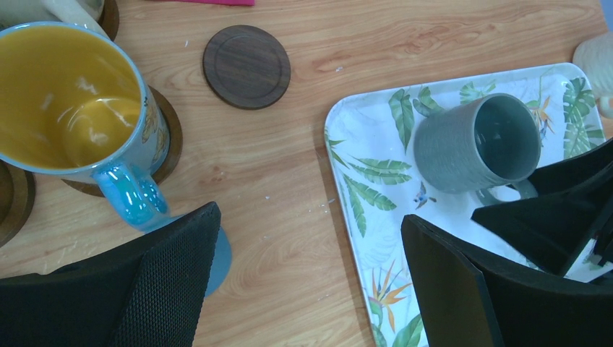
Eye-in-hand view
- the dark brown coaster at (18,187) left/right from fingers: 24 cm left
- gripper lateral delta to the leaf-patterned tray at (373,119): 7 cm right
- tool tip to the dark brown coaster at (18,187) along axis: 7 cm
- gripper advance to level with the leaf-patterned tray at (373,119): 20 cm
